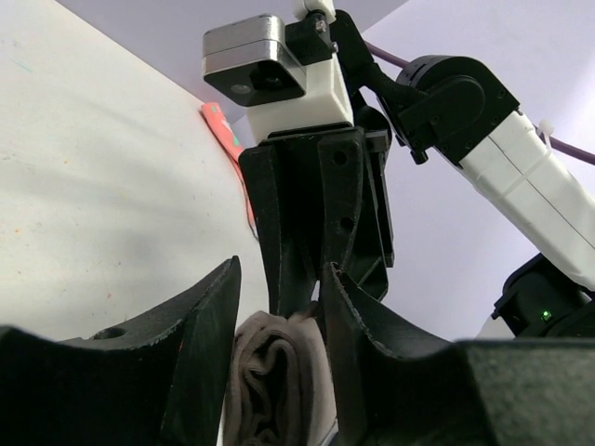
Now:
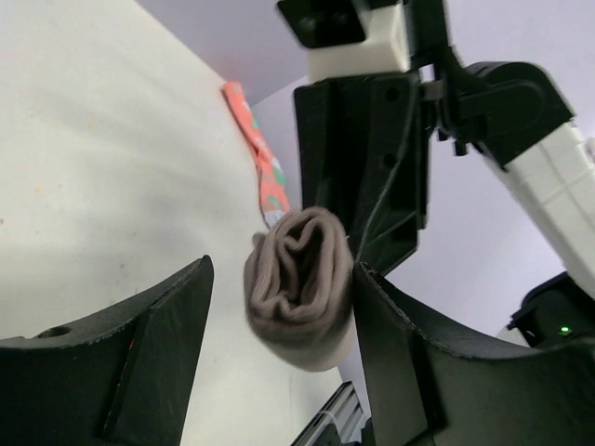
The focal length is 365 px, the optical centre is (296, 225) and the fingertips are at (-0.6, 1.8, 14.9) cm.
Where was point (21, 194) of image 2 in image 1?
[0, 236]
